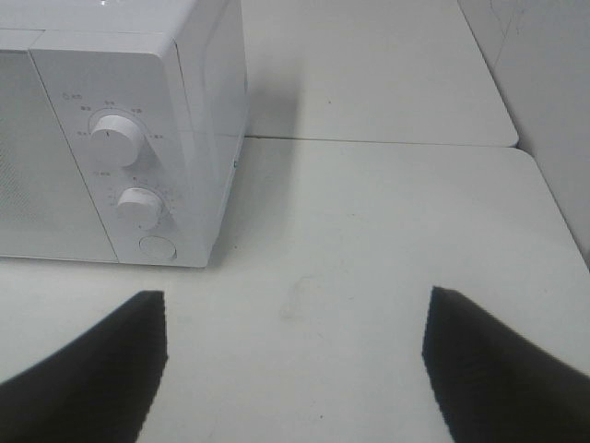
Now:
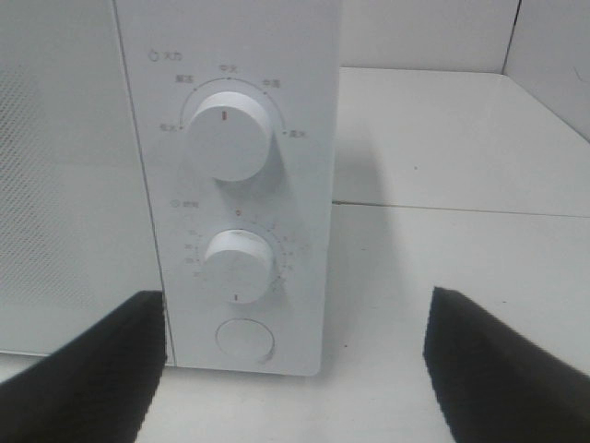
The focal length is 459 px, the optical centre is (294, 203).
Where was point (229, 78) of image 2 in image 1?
[111, 108]
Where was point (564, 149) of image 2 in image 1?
[466, 77]
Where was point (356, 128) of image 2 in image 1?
[292, 60]
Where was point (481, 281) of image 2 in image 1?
[345, 201]
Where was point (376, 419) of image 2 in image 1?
[243, 291]
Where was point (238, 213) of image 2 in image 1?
[135, 178]
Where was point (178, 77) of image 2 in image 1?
[82, 107]
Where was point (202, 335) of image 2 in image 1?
[131, 245]
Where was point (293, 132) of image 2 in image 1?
[156, 135]
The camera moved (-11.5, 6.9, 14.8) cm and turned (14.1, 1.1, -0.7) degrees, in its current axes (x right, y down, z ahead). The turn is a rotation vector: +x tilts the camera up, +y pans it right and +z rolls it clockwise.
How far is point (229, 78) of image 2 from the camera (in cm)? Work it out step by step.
In image 1: (111, 108)
Lens distortion: small
With the camera's turn undone = (111, 108) rotated by (-14.1, -1.1, 0.7) degrees = (105, 220)
Disparity in y = 220 - 78 = 142 px
Pixels from centre = 220 - 203 = 17 px
Depth = (focal length × move down - pixels from centre × move ahead) / disparity = (459 × 6.9 - 17 × 14.8) / 142 = (3167.1 - 251.6) / 142 = 2915.5 / 142 = 20.5 cm
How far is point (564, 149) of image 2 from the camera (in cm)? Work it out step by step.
In image 1: (466, 77)
Lens distortion: small
With the camera's turn undone = (466, 77) rotated by (-14.1, -1.1, 0.7) degrees = (451, 195)
Disparity in x = 451 - 564 = -113 px
Pixels from centre = 451 - 294 = 157 px
Depth = (focal length × move right - pixels from centre × move ahead) / disparity = (459 × (-11.5) - 157 × 14.8) / (-113) = (-5278.5 - 2323.6) / (-113) = -7602.1 / (-113) = 67.3 cm
